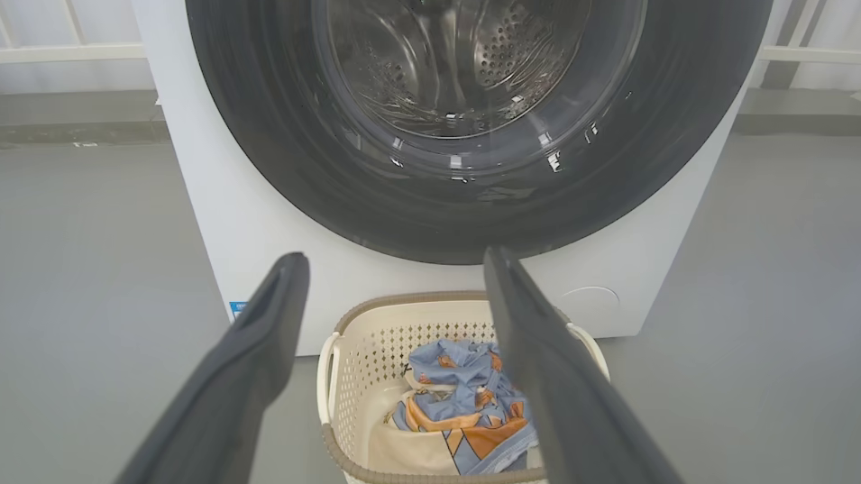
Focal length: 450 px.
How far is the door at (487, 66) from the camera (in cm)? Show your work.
True span ≈ 45.8 cm
Opposite edges: (200, 66), (750, 66)
Apparent span = 750 − 200 = 550 px
Depth = focal length × true span ÷ apparent span = 450 × 45.8 ÷ 550 = 37.5 cm
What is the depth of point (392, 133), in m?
0.461
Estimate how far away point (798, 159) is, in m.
1.152
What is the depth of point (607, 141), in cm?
42.8
